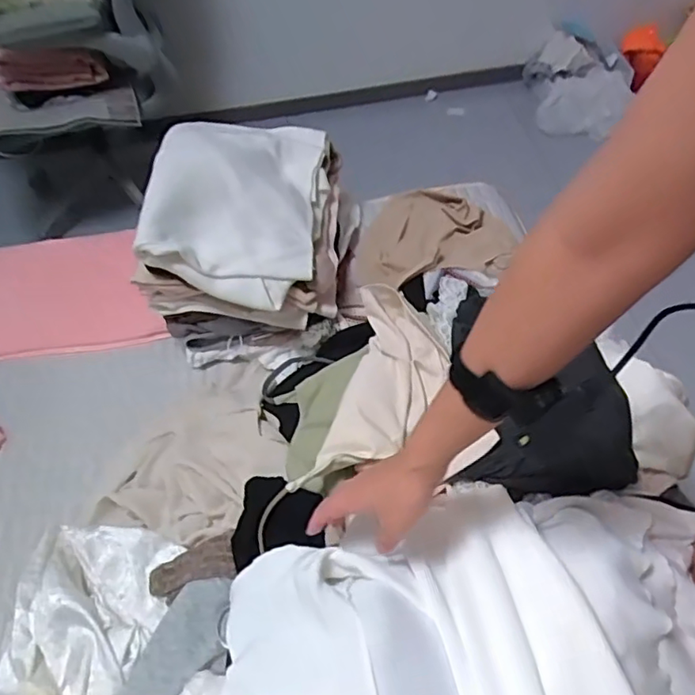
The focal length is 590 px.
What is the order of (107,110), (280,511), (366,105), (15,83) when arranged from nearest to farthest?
(280,511) < (15,83) < (107,110) < (366,105)

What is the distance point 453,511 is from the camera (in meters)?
0.630

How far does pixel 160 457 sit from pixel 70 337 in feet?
0.988

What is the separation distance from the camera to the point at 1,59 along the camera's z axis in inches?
47.64

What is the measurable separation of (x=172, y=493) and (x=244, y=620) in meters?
0.225

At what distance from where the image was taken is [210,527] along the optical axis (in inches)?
27.97

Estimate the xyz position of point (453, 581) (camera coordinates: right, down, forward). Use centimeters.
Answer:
(9.8, 21.7, 54.5)

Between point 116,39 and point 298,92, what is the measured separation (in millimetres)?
744

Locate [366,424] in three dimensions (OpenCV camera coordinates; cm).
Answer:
(2.2, 8.9, 67.8)

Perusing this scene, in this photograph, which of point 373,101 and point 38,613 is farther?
point 373,101

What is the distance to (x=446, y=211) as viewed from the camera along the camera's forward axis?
1.035 m

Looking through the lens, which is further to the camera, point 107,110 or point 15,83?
point 107,110

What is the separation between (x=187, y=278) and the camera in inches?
30.91

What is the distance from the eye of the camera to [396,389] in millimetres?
696

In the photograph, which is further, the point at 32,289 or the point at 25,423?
the point at 32,289

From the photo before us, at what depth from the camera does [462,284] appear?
0.847m

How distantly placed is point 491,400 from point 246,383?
50.7 cm

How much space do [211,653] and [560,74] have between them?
194.9cm

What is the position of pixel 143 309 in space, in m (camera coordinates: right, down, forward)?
(-0.336, -0.062, 0.967)

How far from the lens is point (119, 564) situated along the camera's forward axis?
0.713 meters

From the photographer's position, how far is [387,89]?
2.024 m

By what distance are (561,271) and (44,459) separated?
790mm

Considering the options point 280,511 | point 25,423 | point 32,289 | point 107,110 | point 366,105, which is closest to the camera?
point 280,511
